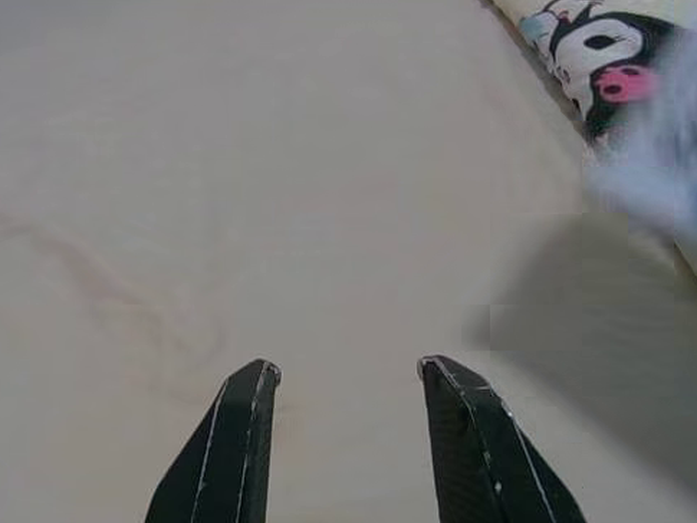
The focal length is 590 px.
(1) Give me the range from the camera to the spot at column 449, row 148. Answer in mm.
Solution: Approximately 470 mm
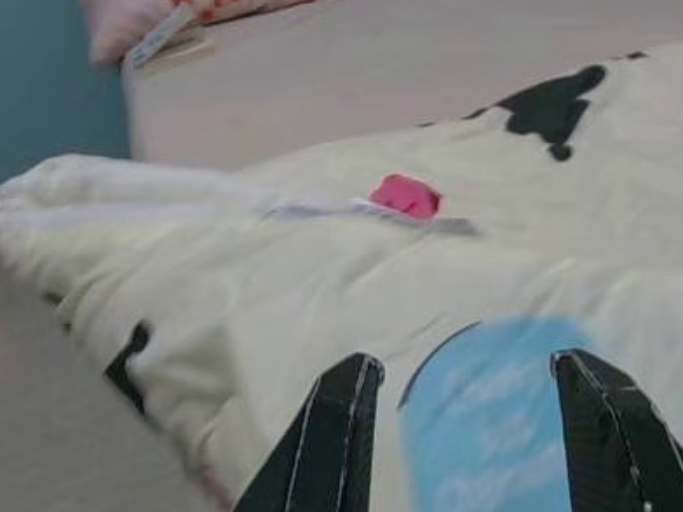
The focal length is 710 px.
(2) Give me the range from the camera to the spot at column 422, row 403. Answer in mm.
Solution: Approximately 278 mm
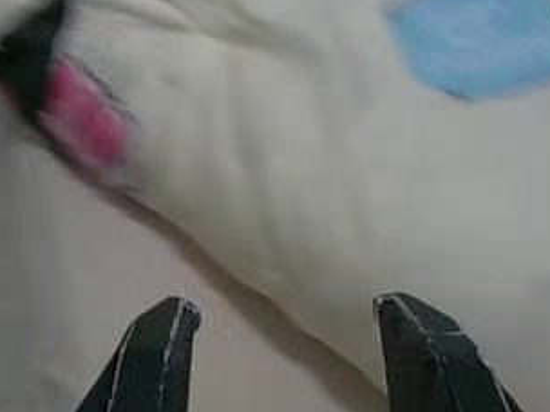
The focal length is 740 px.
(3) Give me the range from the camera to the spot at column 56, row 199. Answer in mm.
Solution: Approximately 417 mm
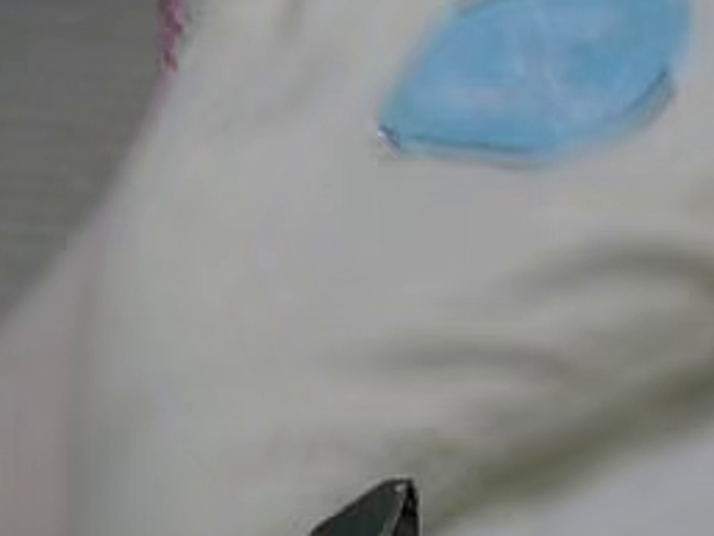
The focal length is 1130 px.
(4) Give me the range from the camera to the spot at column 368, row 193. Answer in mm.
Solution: Approximately 288 mm
